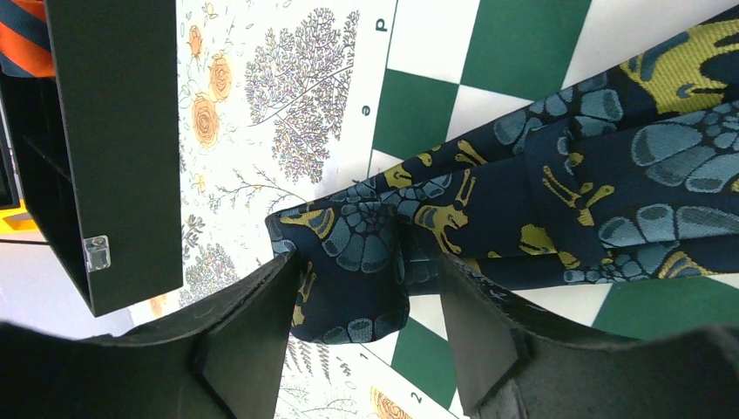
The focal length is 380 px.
3D distance between pixel (244, 331) and pixel (217, 271) (metres) = 0.253
pixel (244, 331) depth beyond pixel (645, 366) (metres) = 0.047
proximity winner pixel (593, 29) vs pixel (217, 271) = pixel (593, 29)
pixel (256, 63) z-depth (metres) = 0.226
